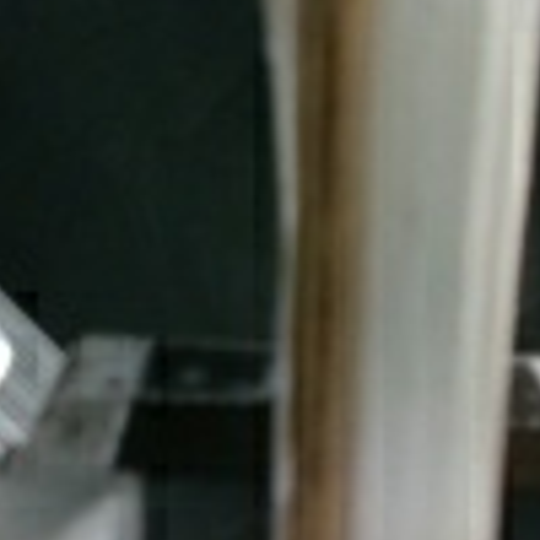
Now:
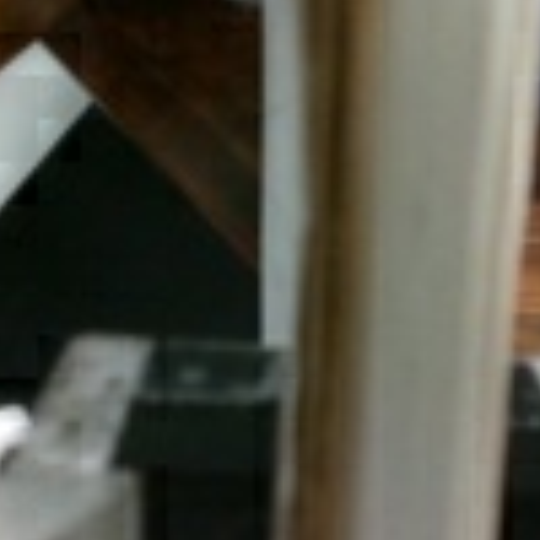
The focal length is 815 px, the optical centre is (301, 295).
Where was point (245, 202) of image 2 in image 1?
out of view
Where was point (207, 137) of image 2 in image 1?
out of view
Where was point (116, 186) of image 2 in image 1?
out of view
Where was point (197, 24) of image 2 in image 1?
out of view
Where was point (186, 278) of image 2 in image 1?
out of view
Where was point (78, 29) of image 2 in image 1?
out of view
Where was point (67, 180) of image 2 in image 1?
out of view
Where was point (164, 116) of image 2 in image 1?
out of view
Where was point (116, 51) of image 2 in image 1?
out of view
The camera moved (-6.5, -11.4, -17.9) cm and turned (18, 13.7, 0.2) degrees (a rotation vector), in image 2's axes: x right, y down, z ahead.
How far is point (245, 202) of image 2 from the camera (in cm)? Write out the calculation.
Same point in image 1: out of view, so can't triangulate
Depth: about 38.7 cm
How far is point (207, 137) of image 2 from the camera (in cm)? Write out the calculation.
Same point in image 1: out of view, so can't triangulate
Depth: about 38.9 cm
